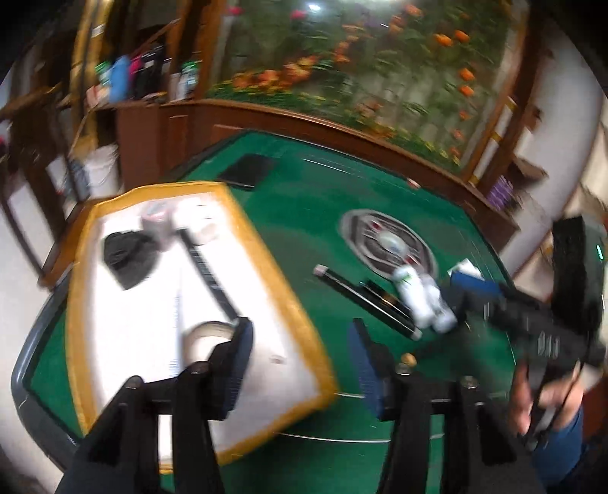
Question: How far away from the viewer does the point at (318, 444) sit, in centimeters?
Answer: 14.7 cm

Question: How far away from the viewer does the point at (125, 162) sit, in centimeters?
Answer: 118.4 cm

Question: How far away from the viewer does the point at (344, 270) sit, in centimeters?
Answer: 29.9 cm

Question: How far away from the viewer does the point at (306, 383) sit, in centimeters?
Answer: 18.1 cm

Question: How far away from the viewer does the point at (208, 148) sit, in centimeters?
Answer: 46.4 cm

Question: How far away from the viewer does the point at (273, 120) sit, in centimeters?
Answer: 113.9 cm

